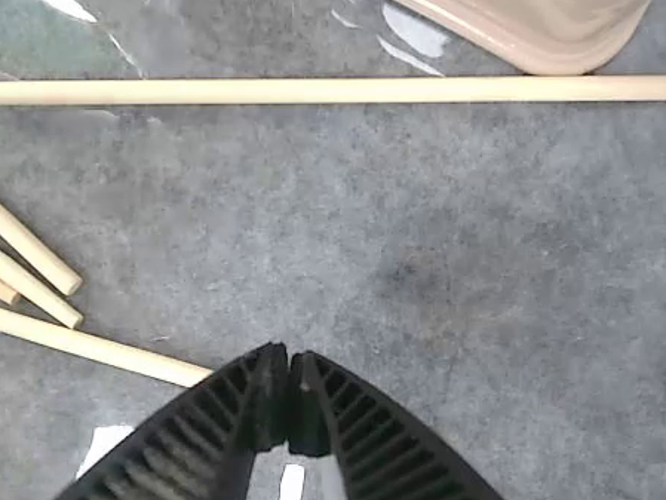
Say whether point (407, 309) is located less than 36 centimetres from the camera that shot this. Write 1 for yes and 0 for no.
1
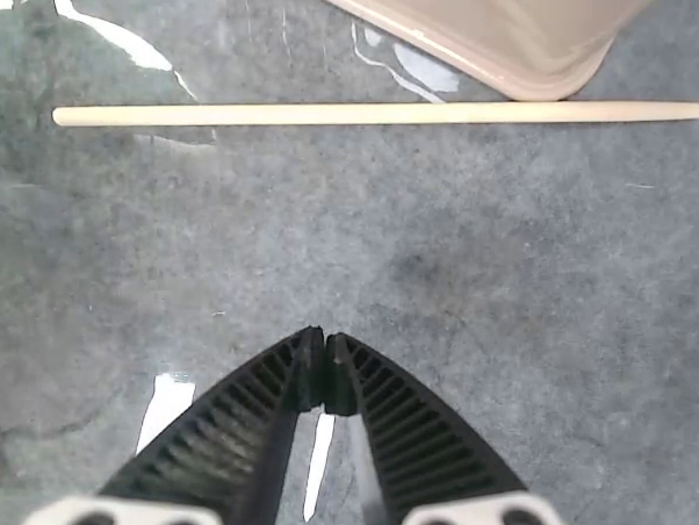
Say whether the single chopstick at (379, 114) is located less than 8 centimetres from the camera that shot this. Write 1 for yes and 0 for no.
0
